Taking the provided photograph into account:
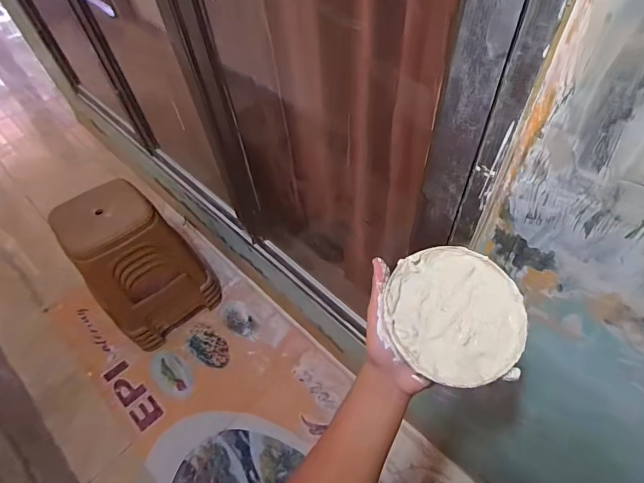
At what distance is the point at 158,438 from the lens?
145.3cm

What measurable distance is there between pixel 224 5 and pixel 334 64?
304 mm

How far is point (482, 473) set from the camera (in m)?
1.242

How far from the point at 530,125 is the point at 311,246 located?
4.696 ft

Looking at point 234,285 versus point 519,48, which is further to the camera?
point 234,285

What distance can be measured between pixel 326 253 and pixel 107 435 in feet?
3.382

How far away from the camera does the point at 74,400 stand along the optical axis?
1.544 metres

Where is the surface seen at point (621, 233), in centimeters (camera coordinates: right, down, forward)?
(32.9, -0.9, 37.9)

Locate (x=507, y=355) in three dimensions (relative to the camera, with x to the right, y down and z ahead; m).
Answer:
(0.190, 0.116, 0.375)

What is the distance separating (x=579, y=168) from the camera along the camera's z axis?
1.217 feet

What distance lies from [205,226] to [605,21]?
1.761 m

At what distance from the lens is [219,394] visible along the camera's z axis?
1.529 metres

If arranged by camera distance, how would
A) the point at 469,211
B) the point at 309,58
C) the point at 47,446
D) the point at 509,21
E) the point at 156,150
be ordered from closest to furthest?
the point at 509,21
the point at 469,211
the point at 309,58
the point at 47,446
the point at 156,150

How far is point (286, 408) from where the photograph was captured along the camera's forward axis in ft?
4.894

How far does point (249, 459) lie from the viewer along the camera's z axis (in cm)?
140.5

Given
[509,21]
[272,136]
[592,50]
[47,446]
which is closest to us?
[592,50]

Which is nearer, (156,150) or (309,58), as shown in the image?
(309,58)

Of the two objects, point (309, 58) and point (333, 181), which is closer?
point (309, 58)

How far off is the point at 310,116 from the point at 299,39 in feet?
0.855

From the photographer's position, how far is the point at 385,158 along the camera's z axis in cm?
101.7

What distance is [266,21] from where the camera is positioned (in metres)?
0.956

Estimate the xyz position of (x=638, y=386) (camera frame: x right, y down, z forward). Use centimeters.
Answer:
(44.8, 20.5, 49.8)

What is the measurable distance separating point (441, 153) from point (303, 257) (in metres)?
1.312
